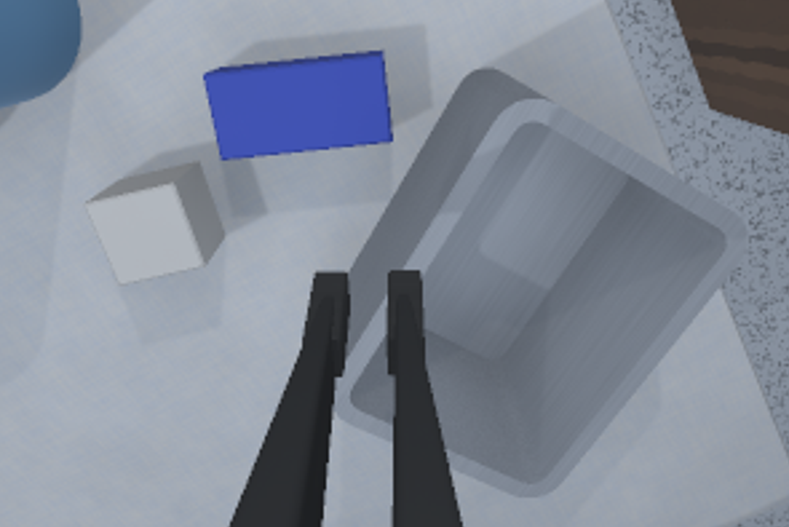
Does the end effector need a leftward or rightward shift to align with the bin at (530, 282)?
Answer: right
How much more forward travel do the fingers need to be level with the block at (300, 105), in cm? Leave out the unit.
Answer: 10.1
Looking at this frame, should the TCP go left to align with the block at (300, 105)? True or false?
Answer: true
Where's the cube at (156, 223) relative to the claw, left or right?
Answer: left
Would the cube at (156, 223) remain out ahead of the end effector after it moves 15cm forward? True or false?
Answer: false
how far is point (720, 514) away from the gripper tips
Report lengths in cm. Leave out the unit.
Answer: 31.6
